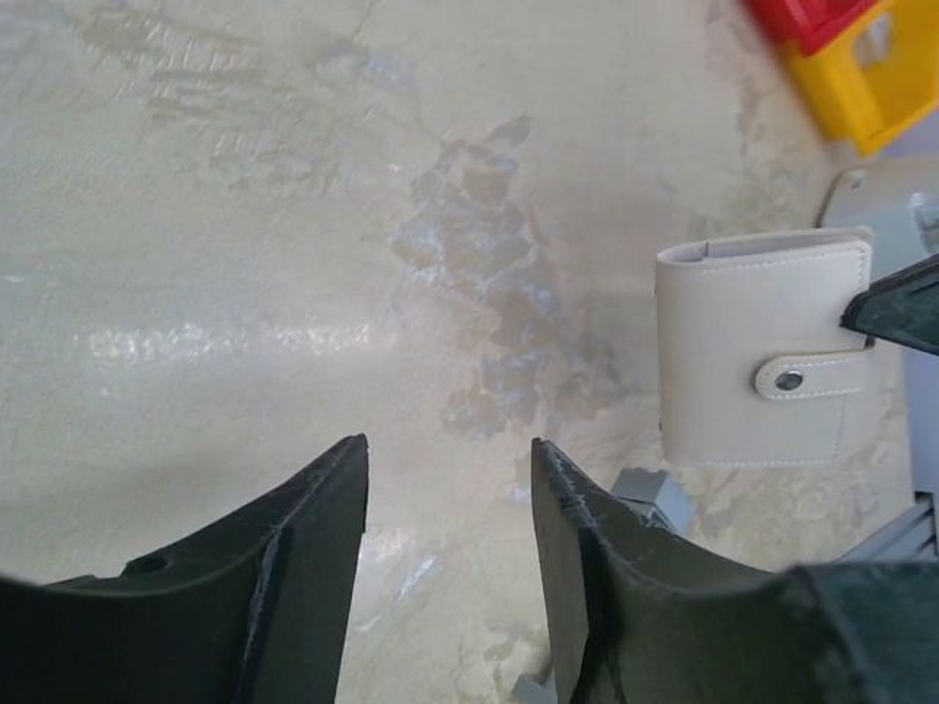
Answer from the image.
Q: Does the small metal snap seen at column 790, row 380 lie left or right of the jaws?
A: right
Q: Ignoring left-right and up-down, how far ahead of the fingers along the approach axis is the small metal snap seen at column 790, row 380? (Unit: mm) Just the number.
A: 62
